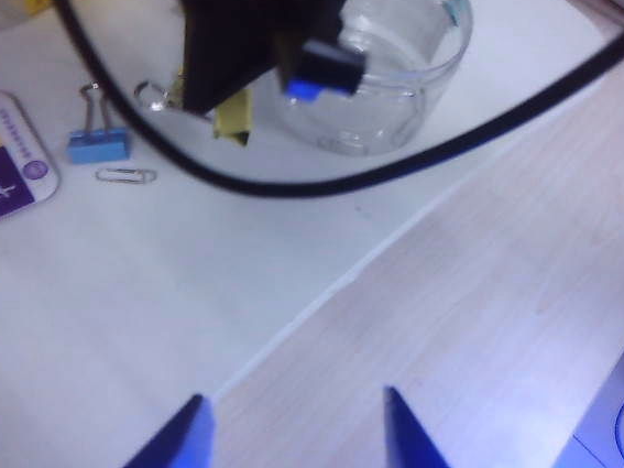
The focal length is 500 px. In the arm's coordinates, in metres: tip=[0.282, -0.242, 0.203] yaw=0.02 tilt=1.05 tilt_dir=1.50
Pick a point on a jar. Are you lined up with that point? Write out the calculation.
Jar: pixel (414, 50)
Spot straight below the gripper: (268, 459)
Error right in the picture ≈ 0.071 m
Error up in the picture ≈ 0.244 m
Picture right, in the arm's axes = (cos(yaw), sin(yaw)) = (cos(0.02), sin(0.02)) = (1.000, 0.020)
Picture up, in the arm's axes = (-sin(yaw), cos(yaw)) = (-0.020, 1.000)
Move = error right × picture right + error up × picture up = 0.071 × (1.000, 0.020) + 0.244 × (-0.020, 1.000) = (0.066, 0.245) m
New position = tip + move = (0.282, -0.242) + (0.066, 0.245) = (0.348, 0.003) m
Distance to move = √(0.066² + 0.245²) = 0.254 m
Lined up (within 0.02 m)? 0.254 ≥ 0.02, so no
